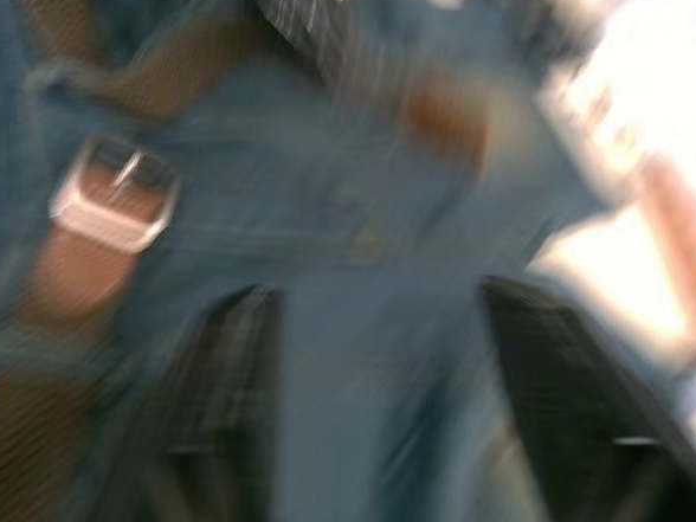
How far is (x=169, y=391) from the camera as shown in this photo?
0.203 feet

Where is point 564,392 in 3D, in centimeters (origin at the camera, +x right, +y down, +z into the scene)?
(3.1, 1.9, 6.6)

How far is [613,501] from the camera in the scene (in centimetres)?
6.1

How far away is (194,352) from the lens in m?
0.066

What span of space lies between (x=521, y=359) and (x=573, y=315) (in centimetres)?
1.3

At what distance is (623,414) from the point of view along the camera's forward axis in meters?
0.061

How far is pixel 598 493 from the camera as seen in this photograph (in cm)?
6.2

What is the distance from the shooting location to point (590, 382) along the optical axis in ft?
0.215

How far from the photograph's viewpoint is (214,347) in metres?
0.068

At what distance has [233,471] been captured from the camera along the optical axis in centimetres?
6.0

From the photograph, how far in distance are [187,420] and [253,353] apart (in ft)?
0.047

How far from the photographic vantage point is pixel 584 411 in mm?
64

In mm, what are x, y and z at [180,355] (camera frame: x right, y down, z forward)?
(-24, 14, 66)

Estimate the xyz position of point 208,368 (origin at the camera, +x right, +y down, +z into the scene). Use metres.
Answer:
(-0.019, 0.015, 0.065)
